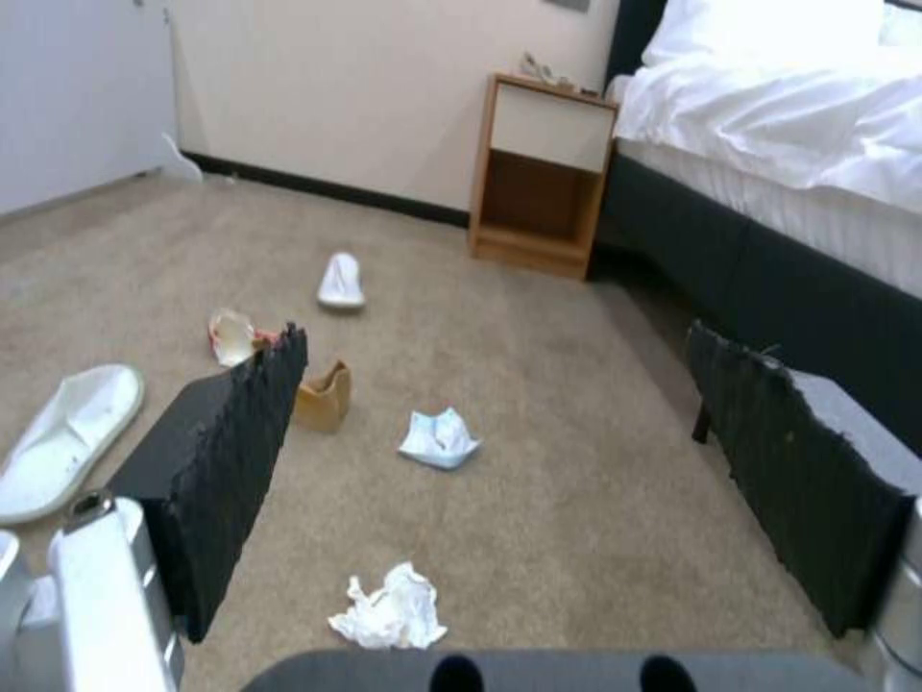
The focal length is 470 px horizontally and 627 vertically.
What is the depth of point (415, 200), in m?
1.82
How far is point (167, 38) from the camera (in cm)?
161.3
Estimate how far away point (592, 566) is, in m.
0.63
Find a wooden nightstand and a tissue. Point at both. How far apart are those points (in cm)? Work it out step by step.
Wooden nightstand: at (545, 135), depth ≈ 145.7 cm
Tissue: at (399, 618), depth ≈ 50.3 cm
Difference across the image ≈ 78.3 cm
Depth difference = 145.7 - 50.3 = 95.4 cm
Straight-line distance = √(difference across the image² + depth difference²) = √(78.3² + 95.4²) = 123.4 cm
